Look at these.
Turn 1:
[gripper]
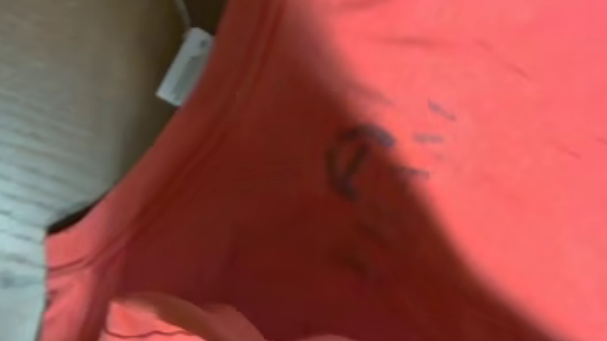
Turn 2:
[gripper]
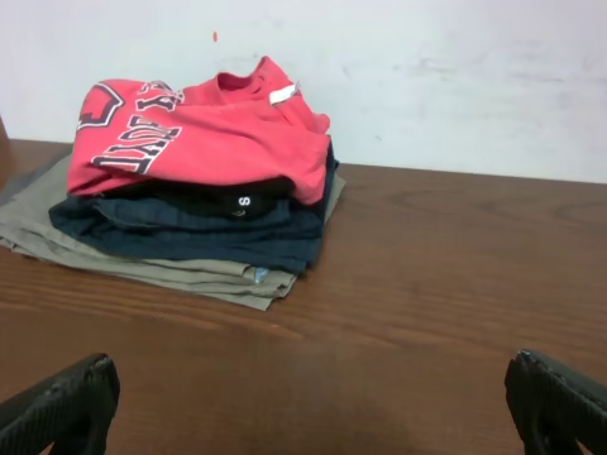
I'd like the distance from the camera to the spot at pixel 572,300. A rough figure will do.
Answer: 0.36 m.
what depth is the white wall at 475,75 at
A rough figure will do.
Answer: 0.53 m.
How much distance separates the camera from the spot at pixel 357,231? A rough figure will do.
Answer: 0.45 m.
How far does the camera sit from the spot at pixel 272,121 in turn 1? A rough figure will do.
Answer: 0.25 m.
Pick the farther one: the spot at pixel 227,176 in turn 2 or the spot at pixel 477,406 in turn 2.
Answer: The spot at pixel 227,176 in turn 2.
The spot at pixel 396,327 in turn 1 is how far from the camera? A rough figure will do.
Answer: 0.30 m.
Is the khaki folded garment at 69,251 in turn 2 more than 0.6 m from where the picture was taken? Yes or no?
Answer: No.
